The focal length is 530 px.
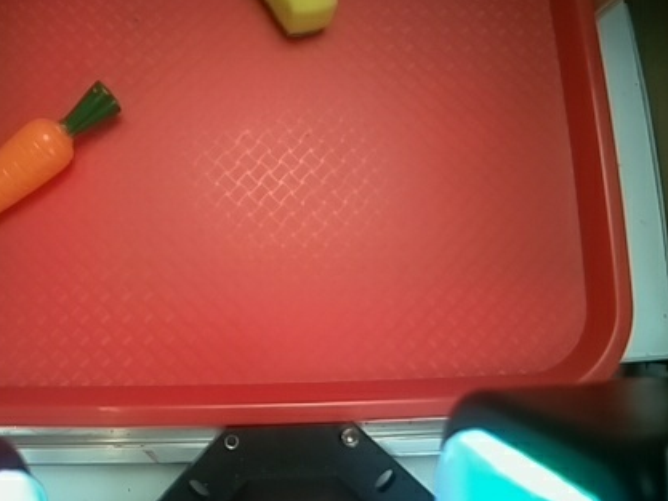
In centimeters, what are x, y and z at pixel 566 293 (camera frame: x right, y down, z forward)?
(13.3, 2.5, 32.1)

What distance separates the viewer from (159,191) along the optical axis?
0.927 feet

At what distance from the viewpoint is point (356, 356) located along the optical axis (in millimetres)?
294

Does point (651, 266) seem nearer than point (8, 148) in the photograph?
No

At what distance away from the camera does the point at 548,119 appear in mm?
331

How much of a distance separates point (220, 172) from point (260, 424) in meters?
0.137

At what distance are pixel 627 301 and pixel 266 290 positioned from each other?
0.663ft

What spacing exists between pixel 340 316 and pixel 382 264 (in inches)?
1.46

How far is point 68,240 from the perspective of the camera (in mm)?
270

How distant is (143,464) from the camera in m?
0.263

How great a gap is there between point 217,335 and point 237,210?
2.74 inches

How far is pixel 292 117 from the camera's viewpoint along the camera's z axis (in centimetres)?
30.1

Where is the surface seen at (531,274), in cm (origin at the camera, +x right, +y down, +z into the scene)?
(11.2, 1.4, 31.8)

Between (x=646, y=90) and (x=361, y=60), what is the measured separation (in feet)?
0.647

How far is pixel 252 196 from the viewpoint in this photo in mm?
292

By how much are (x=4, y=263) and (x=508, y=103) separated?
303mm

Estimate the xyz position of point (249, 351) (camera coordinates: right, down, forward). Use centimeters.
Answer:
(-4.5, 5.5, 28.3)

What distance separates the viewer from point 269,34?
30.4 centimetres

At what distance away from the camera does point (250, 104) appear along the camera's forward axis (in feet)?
0.975
